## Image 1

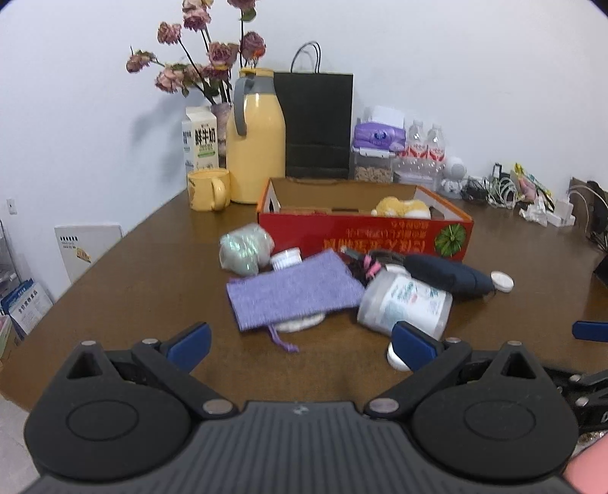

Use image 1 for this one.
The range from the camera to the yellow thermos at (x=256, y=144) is 22.6 inches.
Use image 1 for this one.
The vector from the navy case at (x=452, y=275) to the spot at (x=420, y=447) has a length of 9.7 inches.
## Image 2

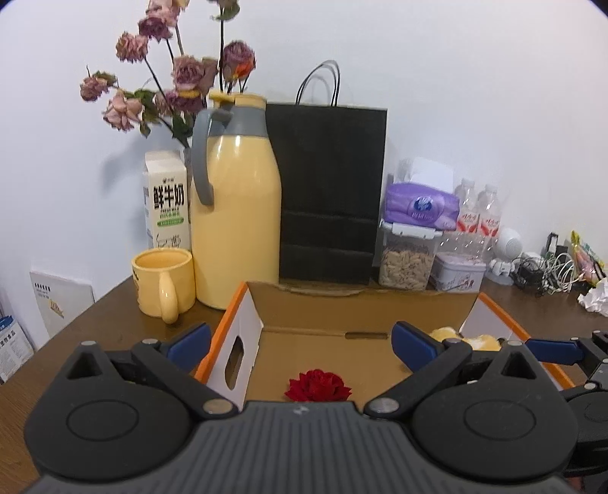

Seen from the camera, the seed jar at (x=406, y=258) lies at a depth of 19.5 inches.
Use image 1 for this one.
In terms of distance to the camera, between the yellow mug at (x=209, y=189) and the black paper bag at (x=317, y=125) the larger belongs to the black paper bag.
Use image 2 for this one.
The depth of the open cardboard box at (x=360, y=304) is 13.8 inches.
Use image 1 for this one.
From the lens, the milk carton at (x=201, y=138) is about 25.0 inches away.
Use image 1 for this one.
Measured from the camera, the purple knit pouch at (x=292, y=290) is 11.5 inches away.
